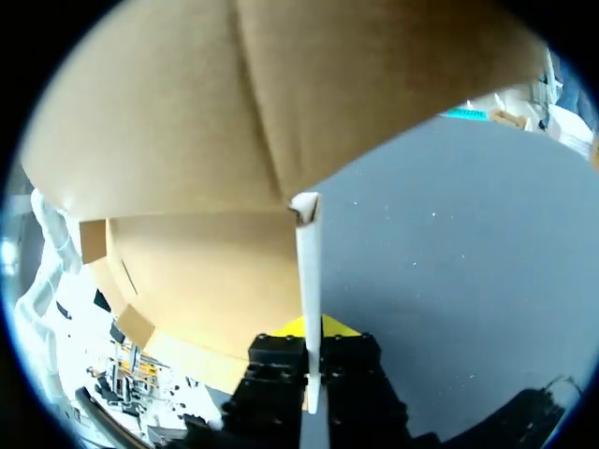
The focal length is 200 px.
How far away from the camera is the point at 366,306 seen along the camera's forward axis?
19.4 centimetres

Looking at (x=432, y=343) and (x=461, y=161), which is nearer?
(x=432, y=343)

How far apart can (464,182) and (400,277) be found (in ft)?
0.533

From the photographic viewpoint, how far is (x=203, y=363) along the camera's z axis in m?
0.130

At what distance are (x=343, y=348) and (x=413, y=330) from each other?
123 mm

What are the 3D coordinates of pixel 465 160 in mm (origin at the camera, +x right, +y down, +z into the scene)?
(233, -121, 213)

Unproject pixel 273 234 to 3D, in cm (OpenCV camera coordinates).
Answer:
(-1.8, -0.3, 9.0)

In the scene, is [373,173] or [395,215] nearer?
[395,215]

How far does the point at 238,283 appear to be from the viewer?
10.9 centimetres

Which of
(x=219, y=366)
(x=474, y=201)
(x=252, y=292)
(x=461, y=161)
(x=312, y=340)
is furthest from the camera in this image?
(x=461, y=161)

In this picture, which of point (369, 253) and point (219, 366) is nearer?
point (219, 366)

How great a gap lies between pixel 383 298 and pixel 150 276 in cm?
22.6

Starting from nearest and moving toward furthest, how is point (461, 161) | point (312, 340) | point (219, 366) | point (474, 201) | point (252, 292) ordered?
point (312, 340), point (252, 292), point (219, 366), point (474, 201), point (461, 161)

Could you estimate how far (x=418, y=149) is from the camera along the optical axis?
0.276m

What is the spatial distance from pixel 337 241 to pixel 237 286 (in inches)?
6.84

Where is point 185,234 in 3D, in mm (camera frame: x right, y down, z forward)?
(-77, -3, 101)

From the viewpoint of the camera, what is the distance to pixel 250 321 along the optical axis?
122 millimetres

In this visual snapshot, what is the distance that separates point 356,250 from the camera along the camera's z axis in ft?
0.788

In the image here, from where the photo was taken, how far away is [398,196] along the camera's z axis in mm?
248

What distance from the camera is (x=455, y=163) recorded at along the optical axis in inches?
8.73

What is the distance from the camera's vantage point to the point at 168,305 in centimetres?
13.6

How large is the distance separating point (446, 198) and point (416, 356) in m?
0.189

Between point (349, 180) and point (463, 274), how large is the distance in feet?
0.771
